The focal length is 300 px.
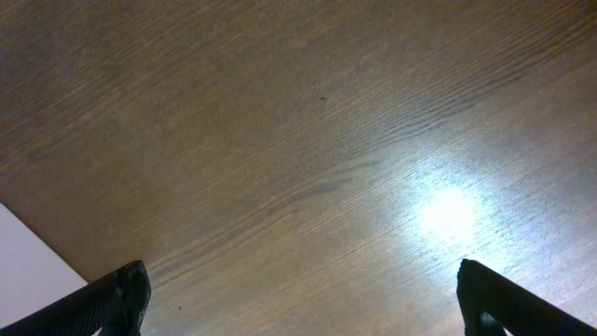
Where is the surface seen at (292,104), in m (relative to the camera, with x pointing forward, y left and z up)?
(0.283, 0.003, 0.059)

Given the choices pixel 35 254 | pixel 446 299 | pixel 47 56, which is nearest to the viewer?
pixel 47 56

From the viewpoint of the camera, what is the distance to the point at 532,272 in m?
0.353

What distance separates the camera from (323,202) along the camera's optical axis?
1.013 feet

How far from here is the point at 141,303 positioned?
90 mm

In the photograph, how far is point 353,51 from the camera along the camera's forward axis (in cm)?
27.6

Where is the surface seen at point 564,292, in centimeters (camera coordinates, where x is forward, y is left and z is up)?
(36.5, -32.7, -15.3)

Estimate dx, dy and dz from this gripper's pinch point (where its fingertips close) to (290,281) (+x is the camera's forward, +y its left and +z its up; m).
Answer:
(0.233, 0.005, -0.089)

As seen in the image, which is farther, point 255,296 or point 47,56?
point 255,296

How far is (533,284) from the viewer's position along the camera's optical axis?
1.172ft

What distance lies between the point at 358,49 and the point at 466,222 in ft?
0.716

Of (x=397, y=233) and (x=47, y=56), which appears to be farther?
(x=397, y=233)

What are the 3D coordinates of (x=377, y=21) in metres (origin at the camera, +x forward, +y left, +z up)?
(0.272, -0.074, 0.131)

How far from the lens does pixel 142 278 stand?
92mm

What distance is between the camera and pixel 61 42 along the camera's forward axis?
0.835 feet

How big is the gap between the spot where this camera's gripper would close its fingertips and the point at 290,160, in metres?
0.205

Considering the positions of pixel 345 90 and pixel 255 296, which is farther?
pixel 255 296

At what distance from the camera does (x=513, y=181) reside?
12.66 inches

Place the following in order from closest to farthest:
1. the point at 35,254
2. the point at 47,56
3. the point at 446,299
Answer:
the point at 47,56, the point at 35,254, the point at 446,299

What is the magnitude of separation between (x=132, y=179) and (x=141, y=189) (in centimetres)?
1.2

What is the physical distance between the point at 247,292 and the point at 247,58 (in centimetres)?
24.0

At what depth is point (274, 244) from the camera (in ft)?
1.035

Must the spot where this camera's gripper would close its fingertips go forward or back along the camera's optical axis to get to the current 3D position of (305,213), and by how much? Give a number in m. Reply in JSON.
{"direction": "forward", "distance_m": 0.215}

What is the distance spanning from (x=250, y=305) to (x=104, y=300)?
0.283 metres

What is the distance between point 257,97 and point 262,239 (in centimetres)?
14.3

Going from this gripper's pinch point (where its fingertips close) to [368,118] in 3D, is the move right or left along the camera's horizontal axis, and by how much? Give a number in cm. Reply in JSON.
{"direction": "right", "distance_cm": 7.1}

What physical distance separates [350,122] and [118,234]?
0.835ft
